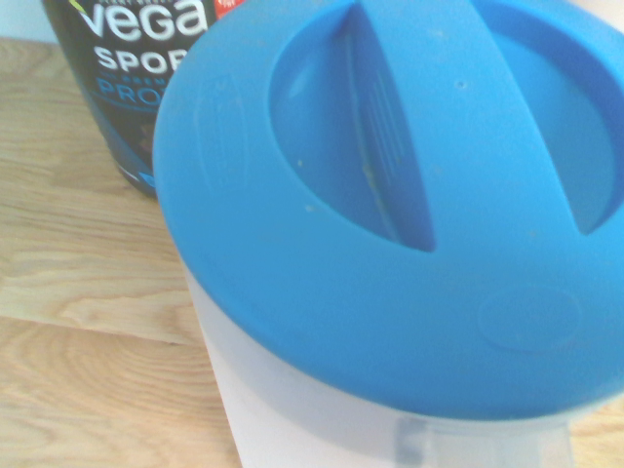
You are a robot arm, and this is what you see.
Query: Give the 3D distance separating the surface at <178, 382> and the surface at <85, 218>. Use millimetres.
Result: Around 128 millimetres.
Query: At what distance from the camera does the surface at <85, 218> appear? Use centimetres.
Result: I'd estimate 38.3 centimetres.
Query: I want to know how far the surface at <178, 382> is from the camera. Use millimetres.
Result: Approximately 330 millimetres.
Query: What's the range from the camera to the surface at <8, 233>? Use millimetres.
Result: Roughly 377 millimetres.
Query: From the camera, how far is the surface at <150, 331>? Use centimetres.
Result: Looks like 34.5 centimetres.
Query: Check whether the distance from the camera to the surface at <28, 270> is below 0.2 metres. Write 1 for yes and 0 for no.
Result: 0
